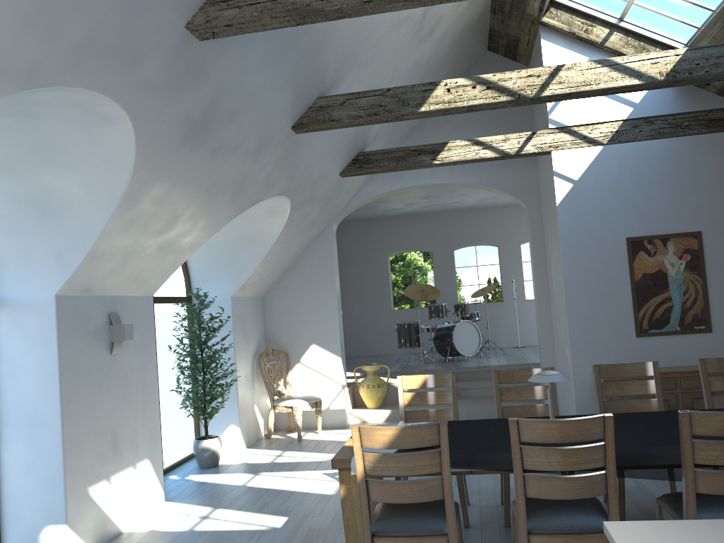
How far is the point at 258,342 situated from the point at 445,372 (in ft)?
10.0

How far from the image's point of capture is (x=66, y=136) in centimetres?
361

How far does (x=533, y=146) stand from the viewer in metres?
6.82

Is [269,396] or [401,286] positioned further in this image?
[401,286]

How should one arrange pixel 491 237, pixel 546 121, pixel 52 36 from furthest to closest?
pixel 491 237, pixel 546 121, pixel 52 36

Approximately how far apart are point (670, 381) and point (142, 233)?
5075 mm

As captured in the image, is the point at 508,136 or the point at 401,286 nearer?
the point at 508,136

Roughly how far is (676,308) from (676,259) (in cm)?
51

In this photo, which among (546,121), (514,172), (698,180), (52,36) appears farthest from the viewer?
(514,172)

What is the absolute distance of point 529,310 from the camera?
42.5 ft

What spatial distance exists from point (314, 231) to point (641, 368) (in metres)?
4.57

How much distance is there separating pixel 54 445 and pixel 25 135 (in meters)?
2.04

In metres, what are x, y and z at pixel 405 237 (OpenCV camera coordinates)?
(0.93, -0.72, 13.46)

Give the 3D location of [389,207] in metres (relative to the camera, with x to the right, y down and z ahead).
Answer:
(0.54, -1.24, 12.17)

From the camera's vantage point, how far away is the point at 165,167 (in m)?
4.13

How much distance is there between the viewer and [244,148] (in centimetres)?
483

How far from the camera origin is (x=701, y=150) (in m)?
6.51

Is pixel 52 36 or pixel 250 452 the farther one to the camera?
pixel 250 452

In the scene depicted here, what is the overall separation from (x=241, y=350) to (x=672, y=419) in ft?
16.5

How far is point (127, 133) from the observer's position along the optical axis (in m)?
3.60

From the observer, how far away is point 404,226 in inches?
530

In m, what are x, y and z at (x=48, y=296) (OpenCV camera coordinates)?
(-2.13, 0.17, 4.26)

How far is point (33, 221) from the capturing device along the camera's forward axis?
416cm
